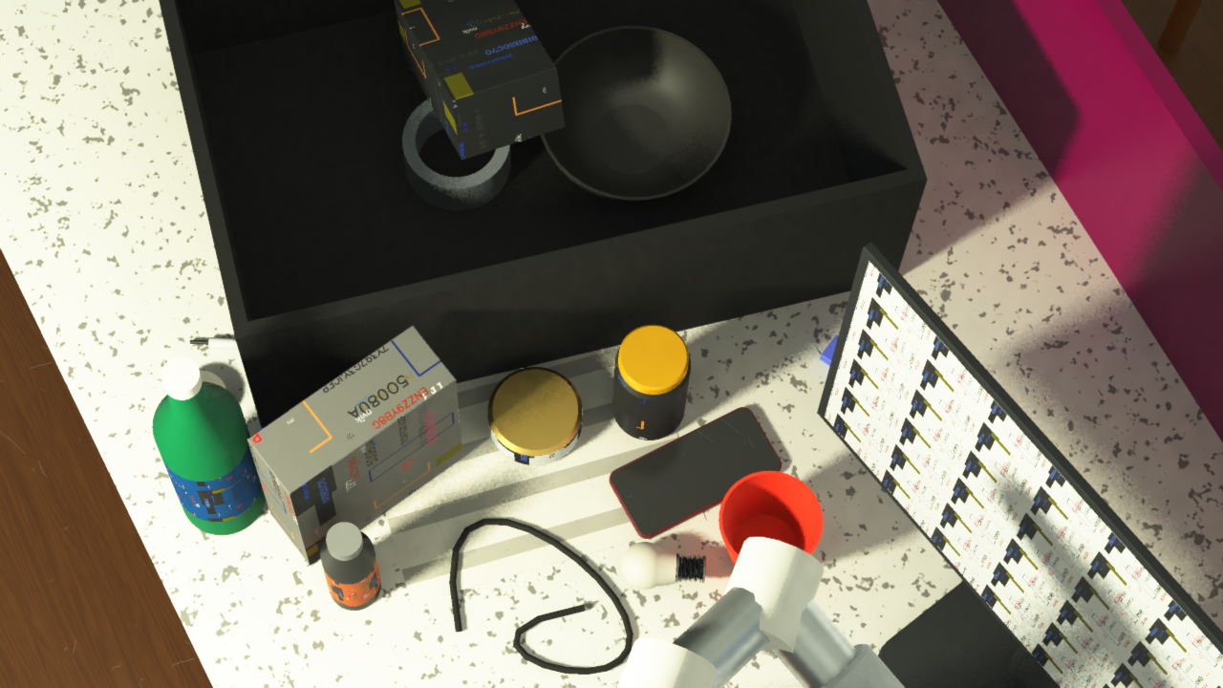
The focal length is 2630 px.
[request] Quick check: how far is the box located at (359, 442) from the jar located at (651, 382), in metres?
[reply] about 0.27 metres
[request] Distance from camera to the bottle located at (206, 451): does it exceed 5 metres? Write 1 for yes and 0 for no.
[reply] 0
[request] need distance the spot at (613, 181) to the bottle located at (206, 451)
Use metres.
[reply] about 0.52 metres
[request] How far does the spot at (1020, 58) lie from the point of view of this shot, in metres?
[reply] about 2.43 metres
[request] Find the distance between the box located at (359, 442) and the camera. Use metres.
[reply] about 2.17 metres
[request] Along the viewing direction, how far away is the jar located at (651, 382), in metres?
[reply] about 2.27 metres
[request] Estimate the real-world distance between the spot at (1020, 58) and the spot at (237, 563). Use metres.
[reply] about 0.85 metres
